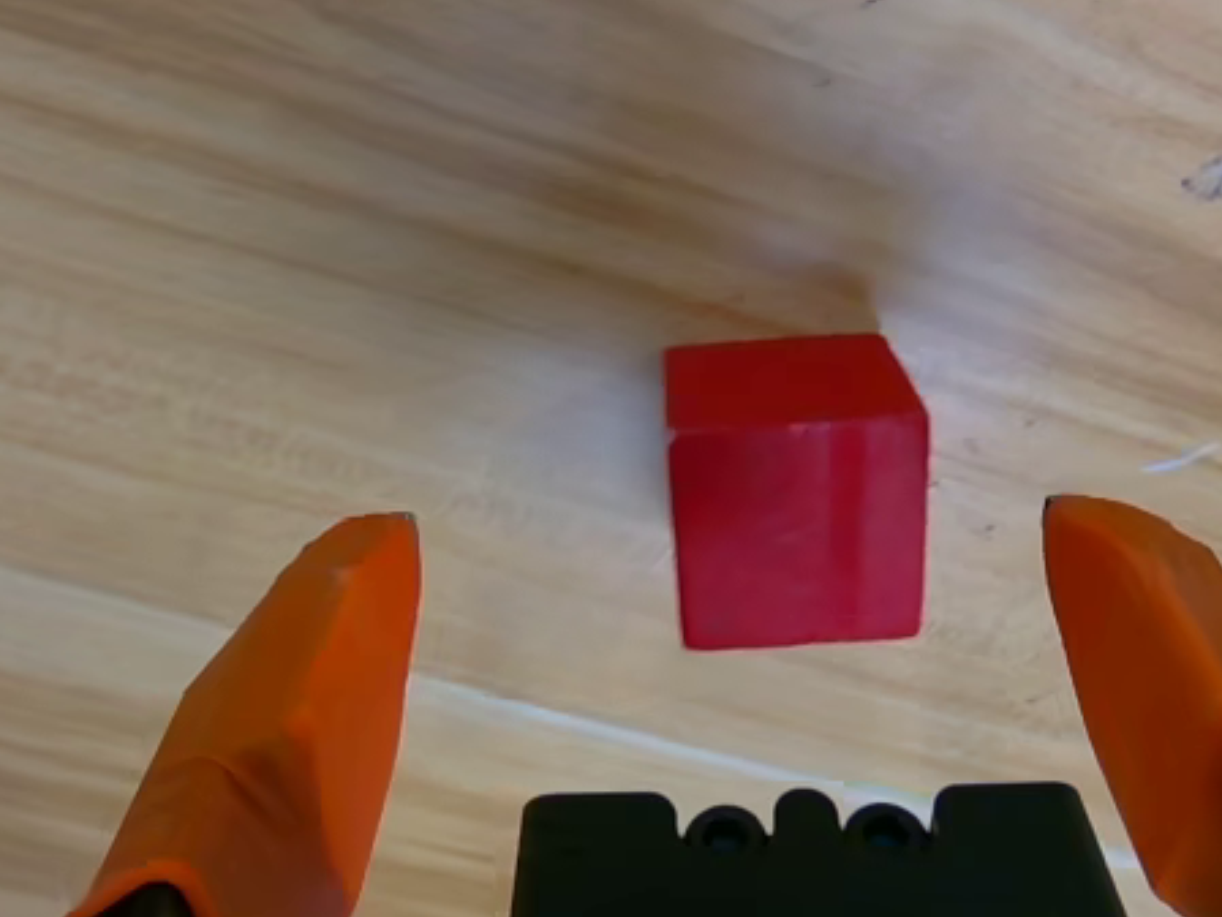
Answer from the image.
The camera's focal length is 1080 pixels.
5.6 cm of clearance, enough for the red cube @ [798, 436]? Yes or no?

Yes

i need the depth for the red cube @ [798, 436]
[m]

0.157 m

